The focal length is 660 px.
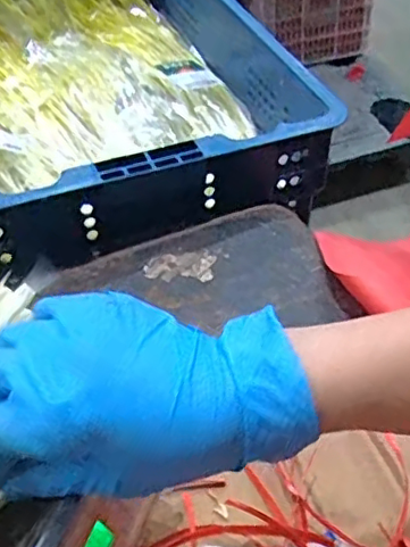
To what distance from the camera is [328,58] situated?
2221 mm

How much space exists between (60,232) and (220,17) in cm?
38.9

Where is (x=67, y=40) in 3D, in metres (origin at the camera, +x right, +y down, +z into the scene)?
(-0.192, -0.329, 0.980)

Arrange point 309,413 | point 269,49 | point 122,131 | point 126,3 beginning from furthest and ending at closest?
1. point 126,3
2. point 122,131
3. point 269,49
4. point 309,413

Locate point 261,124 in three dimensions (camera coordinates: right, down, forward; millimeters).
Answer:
(67, -171, 774)

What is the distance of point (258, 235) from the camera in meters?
0.57

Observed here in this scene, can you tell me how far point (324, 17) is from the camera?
2.11m

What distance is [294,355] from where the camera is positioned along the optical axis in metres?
0.27

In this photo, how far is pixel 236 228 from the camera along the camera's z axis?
0.58 metres

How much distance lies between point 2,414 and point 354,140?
188.4 cm

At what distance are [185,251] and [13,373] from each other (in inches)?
12.66

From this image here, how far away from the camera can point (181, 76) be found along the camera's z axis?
2.739ft

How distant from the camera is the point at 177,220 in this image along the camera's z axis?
64.2 cm

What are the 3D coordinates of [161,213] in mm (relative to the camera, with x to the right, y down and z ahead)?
(-39, -55, 629)

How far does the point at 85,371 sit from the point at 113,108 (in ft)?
2.10

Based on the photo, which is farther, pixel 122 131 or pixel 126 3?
pixel 126 3

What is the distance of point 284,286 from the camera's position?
0.53 metres

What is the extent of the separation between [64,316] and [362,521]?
225 mm

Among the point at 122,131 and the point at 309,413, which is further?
the point at 122,131

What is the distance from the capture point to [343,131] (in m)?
2.03

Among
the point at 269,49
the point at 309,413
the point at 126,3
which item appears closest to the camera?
the point at 309,413

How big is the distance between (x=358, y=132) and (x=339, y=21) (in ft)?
1.25
